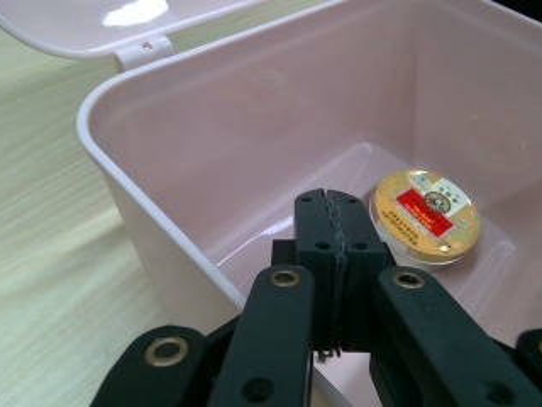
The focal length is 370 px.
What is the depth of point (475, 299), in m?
0.23
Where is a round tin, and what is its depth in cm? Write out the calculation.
Location: (425, 216)
Endpoints: (385, 179), (462, 256)
Apparent span = sqrt((462 - 385)^2 + (256 - 179)^2) = 109 px
Real span: about 6.8 cm
Depth = focal length * real span / apparent span = 370 * 6.8 / 109 = 23.1 cm
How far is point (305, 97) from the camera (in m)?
0.23
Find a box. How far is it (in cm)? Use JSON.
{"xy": [358, 90], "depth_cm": 26.6}
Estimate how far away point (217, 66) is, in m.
0.17
